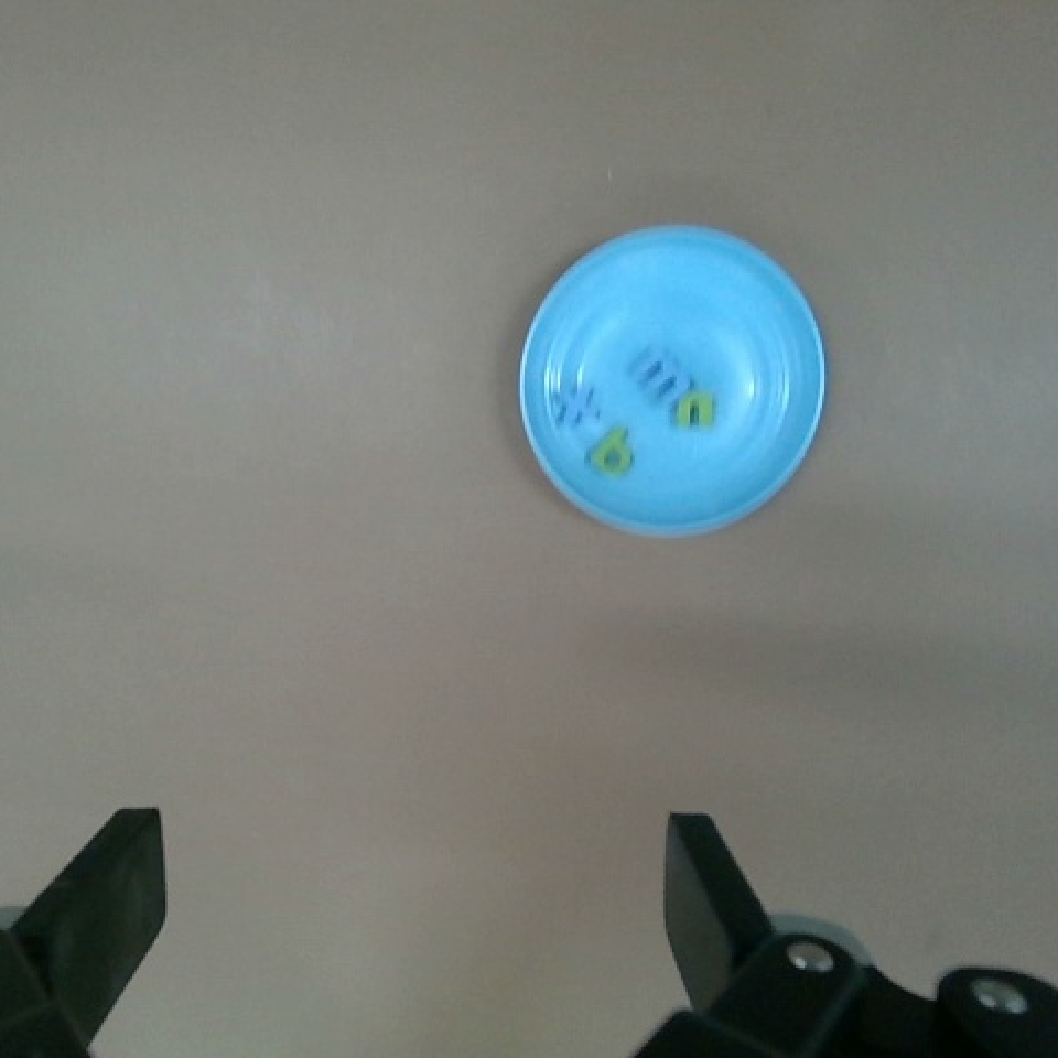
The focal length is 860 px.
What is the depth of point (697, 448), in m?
0.589
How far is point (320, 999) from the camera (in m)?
0.684
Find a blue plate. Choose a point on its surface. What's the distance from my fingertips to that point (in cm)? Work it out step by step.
Where the fingertips would meet: at (414, 861), depth: about 16.4 cm
Blue plate: at (673, 351), depth: about 58.2 cm
Forward = object depth - fingertip depth = 58.2 - 16.4 = 41.8 cm
Right of the fingertips: about 15.0 cm
Down from the fingertips: about -19.0 cm
Distance = sqrt(forward^2 + right^2 + down^2) = sqrt(41.8^2 + 15.0^2 + (-19.0)^2) = 48.3 cm
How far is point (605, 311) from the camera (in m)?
0.580
